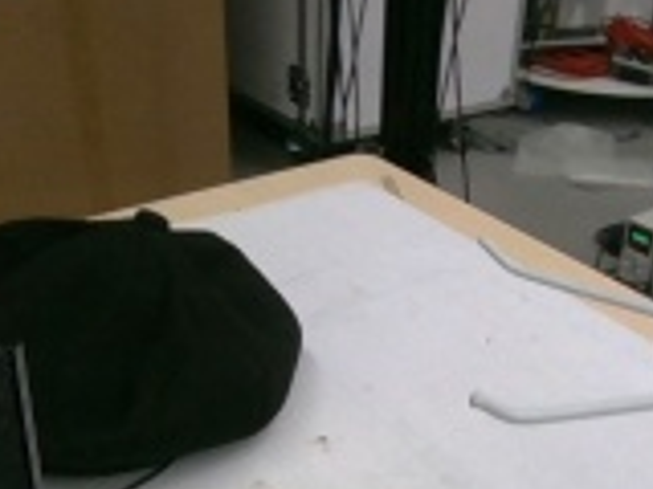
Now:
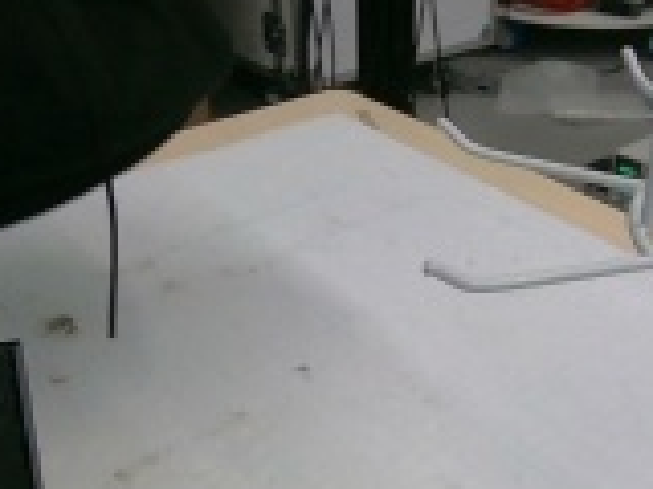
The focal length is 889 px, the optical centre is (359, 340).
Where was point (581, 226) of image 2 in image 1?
[600, 310]
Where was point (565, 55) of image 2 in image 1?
[583, 119]
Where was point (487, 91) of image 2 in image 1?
[505, 152]
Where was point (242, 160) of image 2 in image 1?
[269, 223]
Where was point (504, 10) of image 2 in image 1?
[524, 73]
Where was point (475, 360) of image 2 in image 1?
[492, 440]
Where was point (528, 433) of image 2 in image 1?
out of view
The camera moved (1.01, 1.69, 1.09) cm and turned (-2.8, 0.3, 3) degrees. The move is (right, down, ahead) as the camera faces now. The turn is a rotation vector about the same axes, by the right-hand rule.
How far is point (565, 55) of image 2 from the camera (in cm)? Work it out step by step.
In image 1: (583, 119)
Lens distortion: small
Corrected for the turn = (583, 119) rotated by (2.8, -0.3, -3) degrees = (568, 61)
Parallax in y = 61 - 55 = 6 px, too small to triangulate
Depth by eye ≈ 295.2 cm
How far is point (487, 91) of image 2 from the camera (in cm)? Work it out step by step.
In image 1: (505, 152)
Lens distortion: small
Corrected for the turn = (505, 152) rotated by (2.8, -0.3, -3) degrees = (491, 99)
Parallax in y = 99 - 91 = 8 px, too small to triangulate
Depth by eye ≈ 269.6 cm
